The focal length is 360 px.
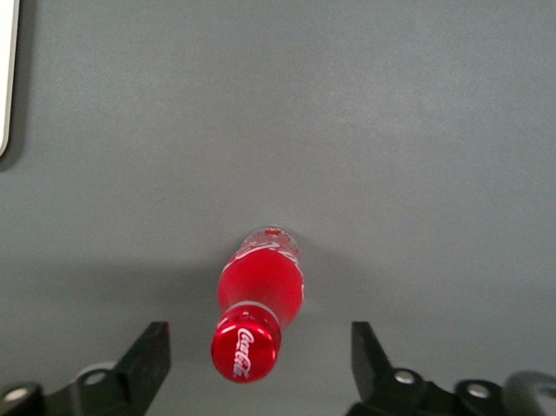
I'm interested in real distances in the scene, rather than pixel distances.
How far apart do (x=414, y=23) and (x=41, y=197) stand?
0.360 m

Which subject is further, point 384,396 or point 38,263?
point 38,263

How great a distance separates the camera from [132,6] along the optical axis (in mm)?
306

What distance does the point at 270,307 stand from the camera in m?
0.160

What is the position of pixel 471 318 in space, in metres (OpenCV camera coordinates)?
(0.174, 0.100, 0.318)

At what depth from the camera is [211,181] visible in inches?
12.42

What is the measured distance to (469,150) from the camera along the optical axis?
1.005ft

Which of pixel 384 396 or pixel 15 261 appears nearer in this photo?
pixel 384 396

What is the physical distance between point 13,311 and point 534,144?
1.613ft

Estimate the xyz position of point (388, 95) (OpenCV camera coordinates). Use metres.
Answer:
(0.094, -0.096, 0.305)

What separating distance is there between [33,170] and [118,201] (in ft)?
0.269

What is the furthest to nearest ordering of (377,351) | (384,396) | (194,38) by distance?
(194,38), (377,351), (384,396)

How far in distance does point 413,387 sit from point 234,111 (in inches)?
10.39

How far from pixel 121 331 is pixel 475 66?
391 millimetres

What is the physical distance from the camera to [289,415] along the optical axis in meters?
0.331

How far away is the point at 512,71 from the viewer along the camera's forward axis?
30.0 centimetres

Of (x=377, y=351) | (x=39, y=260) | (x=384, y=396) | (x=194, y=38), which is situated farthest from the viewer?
(x=39, y=260)

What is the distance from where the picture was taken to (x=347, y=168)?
31.1 centimetres

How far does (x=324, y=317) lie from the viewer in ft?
1.057

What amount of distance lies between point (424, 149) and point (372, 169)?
0.157 ft

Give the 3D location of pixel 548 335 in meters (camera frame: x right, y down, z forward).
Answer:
(0.242, 0.115, 0.317)

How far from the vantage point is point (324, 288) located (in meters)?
0.320
